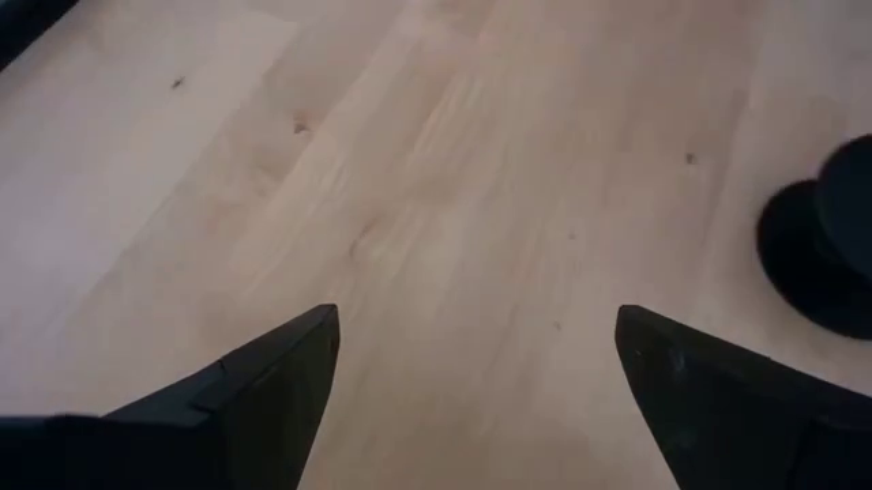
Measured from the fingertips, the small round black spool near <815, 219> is 13 cm away.
